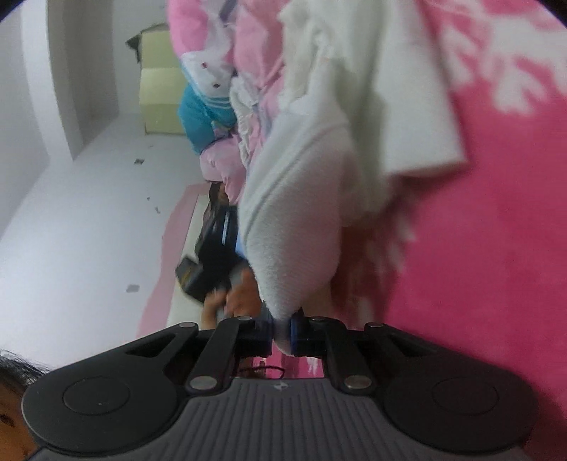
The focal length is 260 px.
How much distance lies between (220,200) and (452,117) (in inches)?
51.36

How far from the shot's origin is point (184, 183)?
188.8 cm

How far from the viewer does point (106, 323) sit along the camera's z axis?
1179mm

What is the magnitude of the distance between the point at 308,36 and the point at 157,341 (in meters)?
0.45

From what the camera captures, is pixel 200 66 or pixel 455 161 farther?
pixel 200 66

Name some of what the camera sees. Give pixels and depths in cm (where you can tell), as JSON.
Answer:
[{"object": "pink sheet", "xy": [478, 283], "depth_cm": 7.4}, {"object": "white garment", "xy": [301, 212]}, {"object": "teal pillow", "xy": [198, 117], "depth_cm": 90.6}, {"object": "pale box", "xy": [159, 88], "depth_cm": 177.0}]

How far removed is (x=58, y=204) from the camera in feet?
5.00

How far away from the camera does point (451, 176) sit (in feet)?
0.29

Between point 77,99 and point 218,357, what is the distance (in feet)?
10.59

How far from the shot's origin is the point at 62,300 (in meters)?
1.15

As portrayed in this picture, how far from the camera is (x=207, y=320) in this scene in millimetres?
312

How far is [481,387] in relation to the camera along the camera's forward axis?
4.6cm

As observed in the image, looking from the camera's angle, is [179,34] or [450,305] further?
[179,34]

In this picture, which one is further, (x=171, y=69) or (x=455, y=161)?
(x=171, y=69)

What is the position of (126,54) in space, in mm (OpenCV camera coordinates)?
(-1509, -1841, 1728)

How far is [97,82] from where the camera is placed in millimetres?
1907

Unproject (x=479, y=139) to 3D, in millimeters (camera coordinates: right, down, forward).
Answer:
(72, -38, 71)

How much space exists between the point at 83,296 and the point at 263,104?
57.11 inches
